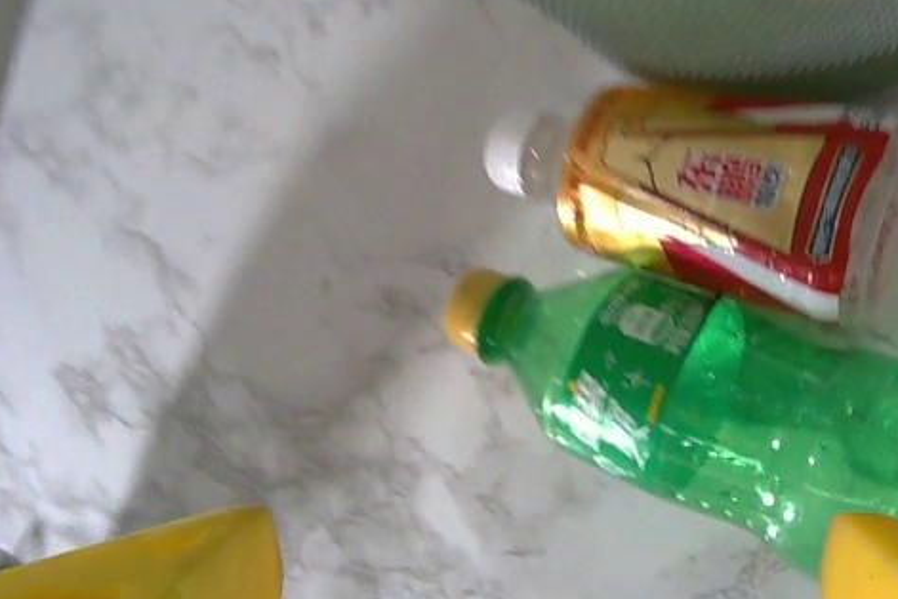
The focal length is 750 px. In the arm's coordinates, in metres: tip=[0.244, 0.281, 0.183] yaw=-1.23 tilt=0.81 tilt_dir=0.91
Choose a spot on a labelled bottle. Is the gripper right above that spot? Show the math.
Labelled bottle: pixel (733, 203)
Spot straight below the gripper: (774, 491)
Offset right in the image ≈ -0.005 m
Offset up in the image ≈ 0.075 m
Image right, in the arm's axes = (cos(yaw), sin(yaw)) = (cos(-1.23), sin(-1.23)) = (0.334, -0.942)
Image up, in the arm's axes = (-sin(yaw), cos(yaw)) = (0.942, 0.334)
Move = offset right * image right + offset up * image up = -0.005 * (0.334, -0.942) + 0.075 * (0.942, 0.334) = (0.069, 0.030) m
Target = tip + move = (0.244, 0.281) + (0.069, 0.030) = (0.313, 0.311) m
Length of the move = sqrt(0.069^2 + 0.030^2) = 0.075 m
Lined up (within 0.02 m)? 0.075 >= 0.02, so no
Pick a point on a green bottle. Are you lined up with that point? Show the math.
Green bottle: pixel (748, 401)
Spot straight below the gripper: (774, 491)
Offset right in the image ≈ -0.007 m
Offset up in the image ≈ 0.023 m
Image right, in the arm's axes = (cos(yaw), sin(yaw)) = (cos(-1.23), sin(-1.23)) = (0.334, -0.942)
Image up, in the arm's axes = (-sin(yaw), cos(yaw)) = (0.942, 0.334)
Move = offset right * image right + offset up * image up = -0.007 * (0.334, -0.942) + 0.023 * (0.942, 0.334) = (0.019, 0.014) m
Target = tip + move = (0.244, 0.281) + (0.019, 0.014) = (0.263, 0.295) m
Length of the move = sqrt(0.019^2 + 0.014^2) = 0.024 m
Lined up (within 0.02 m)? 0.024 >= 0.02, so no
